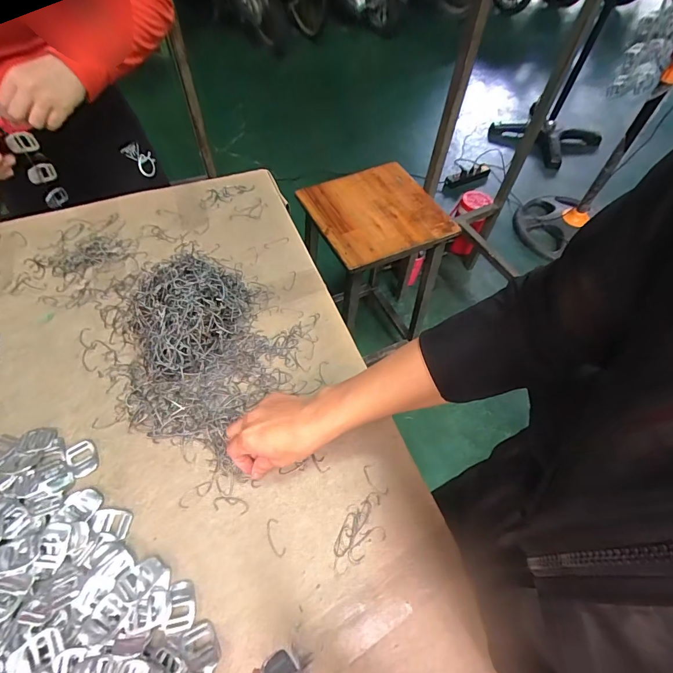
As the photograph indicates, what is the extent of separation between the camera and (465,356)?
33.6 cm

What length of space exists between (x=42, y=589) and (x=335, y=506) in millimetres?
284

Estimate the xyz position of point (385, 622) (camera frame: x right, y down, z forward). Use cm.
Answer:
(4.6, 26.9, 36.4)

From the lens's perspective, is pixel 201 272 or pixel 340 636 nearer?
pixel 340 636

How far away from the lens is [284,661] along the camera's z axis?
0.216 m

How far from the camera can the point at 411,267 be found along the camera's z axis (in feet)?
5.300

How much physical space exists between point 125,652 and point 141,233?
0.553 m

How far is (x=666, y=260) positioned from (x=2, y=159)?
775 millimetres

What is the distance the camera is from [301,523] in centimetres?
40.8

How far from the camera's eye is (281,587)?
0.377 m

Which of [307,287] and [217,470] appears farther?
[307,287]

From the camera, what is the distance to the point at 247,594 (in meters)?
0.374

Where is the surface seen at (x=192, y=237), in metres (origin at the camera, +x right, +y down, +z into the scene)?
(-0.234, -0.161, 0.629)

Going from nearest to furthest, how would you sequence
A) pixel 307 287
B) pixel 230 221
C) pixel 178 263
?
pixel 178 263 → pixel 307 287 → pixel 230 221

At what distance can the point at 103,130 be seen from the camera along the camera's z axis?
2.171 feet

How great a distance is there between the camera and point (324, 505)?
0.420 meters

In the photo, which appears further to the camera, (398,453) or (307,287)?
(307,287)

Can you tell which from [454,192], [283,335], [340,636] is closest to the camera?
[340,636]

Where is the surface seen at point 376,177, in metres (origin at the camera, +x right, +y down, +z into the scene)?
(0.107, -0.428, 1.043)

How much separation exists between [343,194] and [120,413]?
736mm

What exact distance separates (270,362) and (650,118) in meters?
2.081

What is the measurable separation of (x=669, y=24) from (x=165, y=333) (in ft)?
3.923

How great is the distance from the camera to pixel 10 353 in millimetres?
510
